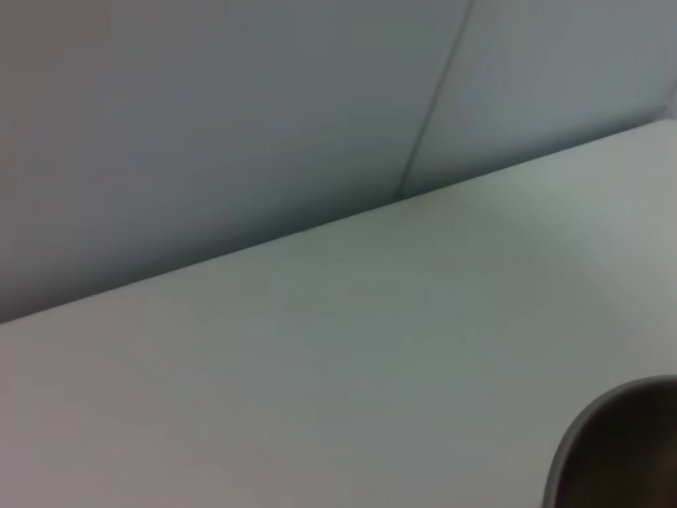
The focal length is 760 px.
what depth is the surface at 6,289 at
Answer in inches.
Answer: 14 in
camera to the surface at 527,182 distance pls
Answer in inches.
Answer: 22 in
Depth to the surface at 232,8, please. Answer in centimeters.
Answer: 32 cm
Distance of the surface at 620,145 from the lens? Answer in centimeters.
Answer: 65 cm
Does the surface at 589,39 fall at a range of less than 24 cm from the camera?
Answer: Nope
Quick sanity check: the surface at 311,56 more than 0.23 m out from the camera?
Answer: Yep
